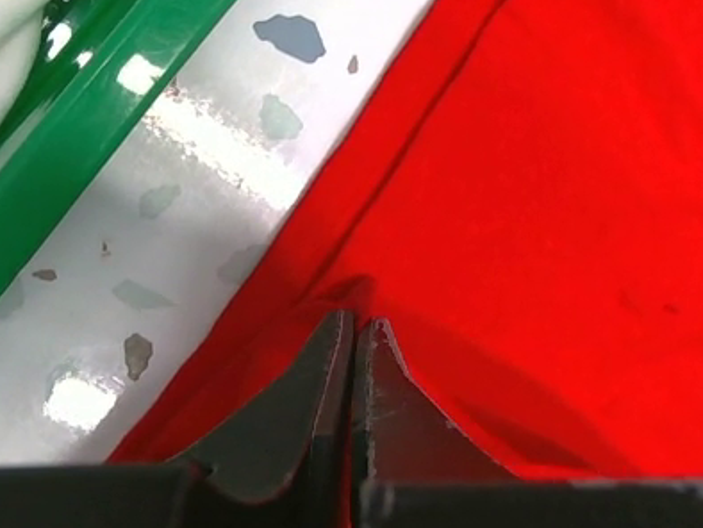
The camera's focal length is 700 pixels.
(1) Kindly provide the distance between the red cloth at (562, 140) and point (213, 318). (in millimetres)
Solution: 123
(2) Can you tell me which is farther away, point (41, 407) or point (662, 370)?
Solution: point (662, 370)
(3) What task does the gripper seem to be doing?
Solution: Grasping or handling fabric
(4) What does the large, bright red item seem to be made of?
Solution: It seems to be made of soft woven or knitted fabric.
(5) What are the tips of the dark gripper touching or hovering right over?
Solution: The red fabric
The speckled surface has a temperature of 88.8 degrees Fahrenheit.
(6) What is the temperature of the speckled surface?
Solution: The speckled surface is at 88.8 degrees Fahrenheit.
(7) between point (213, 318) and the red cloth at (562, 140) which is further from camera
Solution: red cloth at (562, 140)
